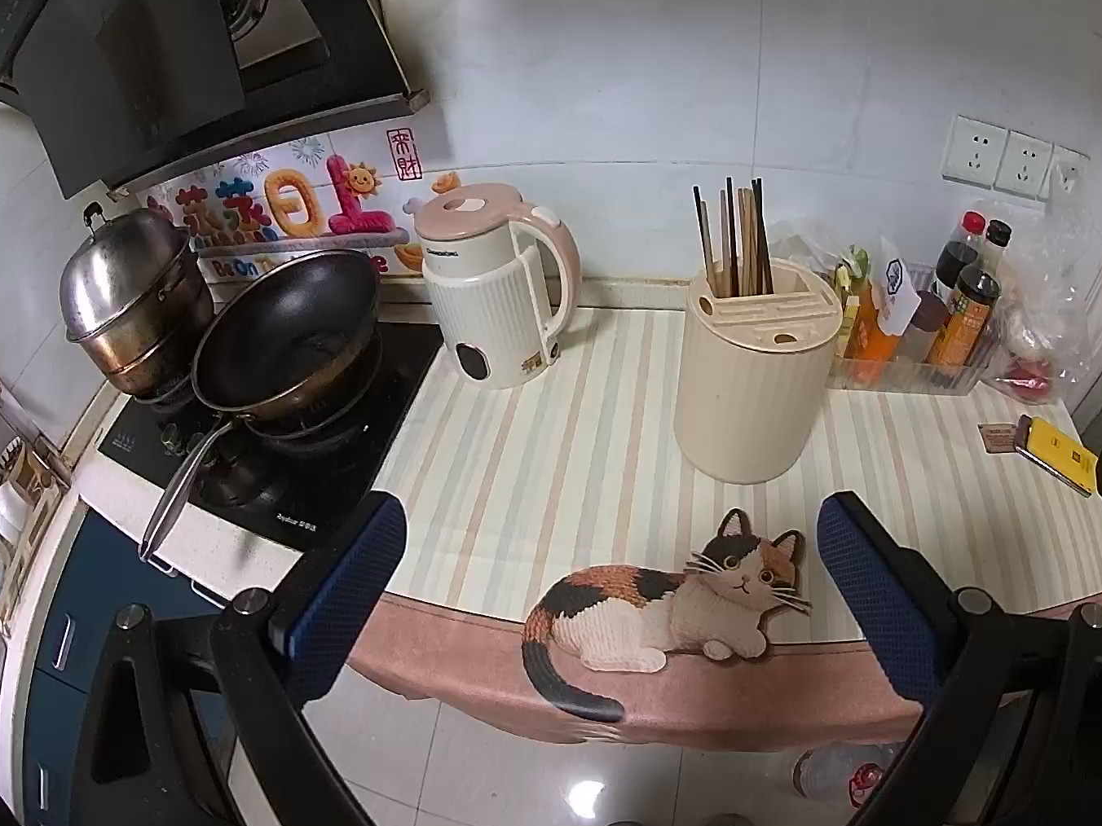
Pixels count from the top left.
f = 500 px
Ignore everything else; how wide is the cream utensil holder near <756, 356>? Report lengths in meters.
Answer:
0.142
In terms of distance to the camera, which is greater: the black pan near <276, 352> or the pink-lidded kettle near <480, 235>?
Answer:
black pan
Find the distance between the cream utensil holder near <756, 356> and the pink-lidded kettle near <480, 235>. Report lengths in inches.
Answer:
12.2
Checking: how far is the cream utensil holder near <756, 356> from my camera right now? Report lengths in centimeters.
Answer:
40.0
